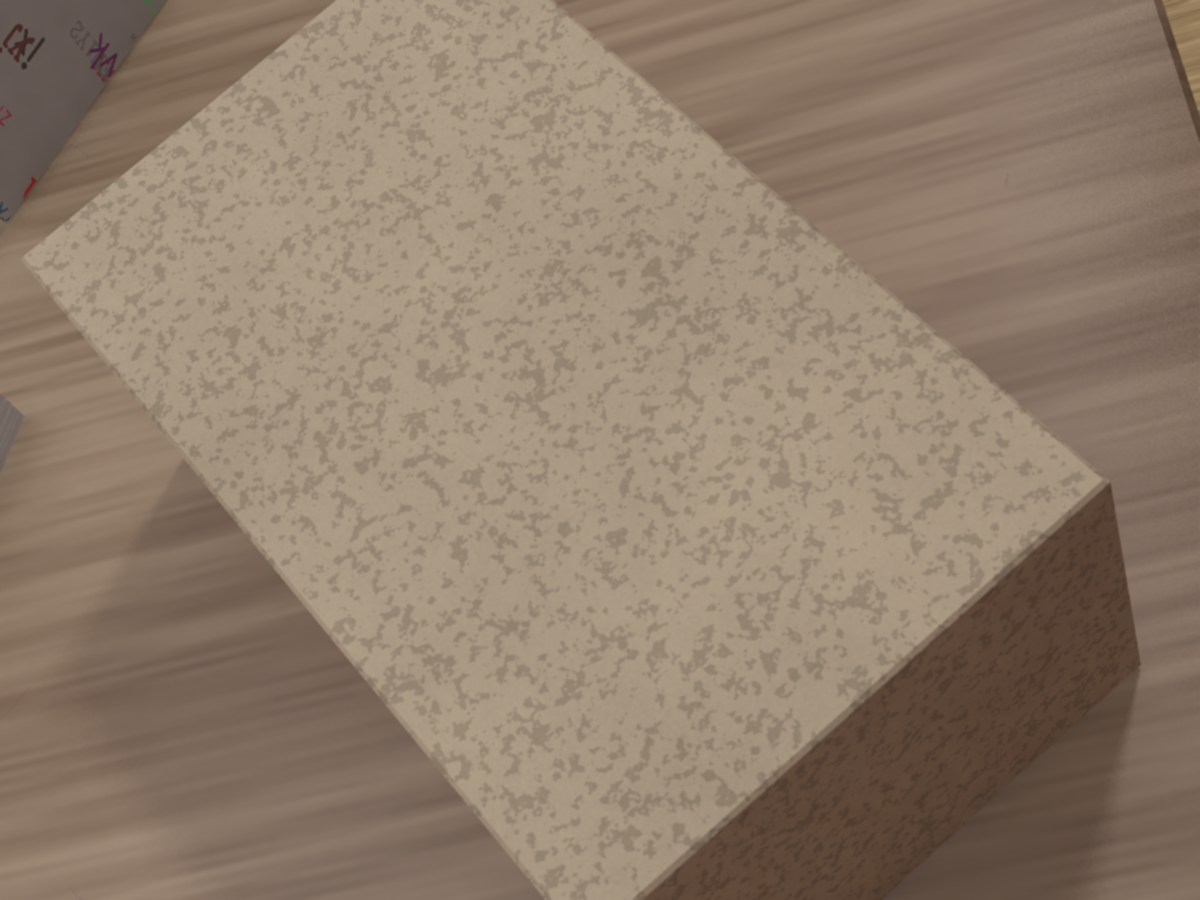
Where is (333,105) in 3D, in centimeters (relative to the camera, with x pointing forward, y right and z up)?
(41.9, -5.0, 6.5)

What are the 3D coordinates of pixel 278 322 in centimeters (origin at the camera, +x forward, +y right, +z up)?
(39.9, -5.8, 2.3)

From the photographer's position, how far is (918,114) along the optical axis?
0.477 metres

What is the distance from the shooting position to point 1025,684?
14.79 inches

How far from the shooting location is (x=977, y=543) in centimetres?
34.3

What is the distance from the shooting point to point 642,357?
375mm

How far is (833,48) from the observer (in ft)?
1.610

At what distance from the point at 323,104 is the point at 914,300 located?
0.416 ft

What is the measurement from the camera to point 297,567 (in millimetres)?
374

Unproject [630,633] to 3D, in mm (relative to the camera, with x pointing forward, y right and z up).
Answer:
(352, 5, -29)

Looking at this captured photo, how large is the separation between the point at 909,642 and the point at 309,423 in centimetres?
11.4

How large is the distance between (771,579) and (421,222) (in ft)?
0.326

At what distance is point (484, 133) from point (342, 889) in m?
0.148

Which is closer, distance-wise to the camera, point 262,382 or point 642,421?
point 642,421

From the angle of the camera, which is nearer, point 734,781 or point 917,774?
point 734,781

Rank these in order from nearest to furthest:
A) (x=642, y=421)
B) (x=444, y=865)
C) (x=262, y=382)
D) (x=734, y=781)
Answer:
(x=734, y=781), (x=642, y=421), (x=262, y=382), (x=444, y=865)

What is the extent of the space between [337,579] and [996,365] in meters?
0.148

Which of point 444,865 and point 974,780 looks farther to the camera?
point 444,865

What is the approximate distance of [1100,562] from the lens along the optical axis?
0.361 metres

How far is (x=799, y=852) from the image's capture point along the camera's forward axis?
36.0 centimetres

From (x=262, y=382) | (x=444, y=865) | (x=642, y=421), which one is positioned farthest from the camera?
(x=444, y=865)

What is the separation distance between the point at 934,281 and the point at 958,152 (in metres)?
0.032

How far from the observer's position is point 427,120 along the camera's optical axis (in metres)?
0.411
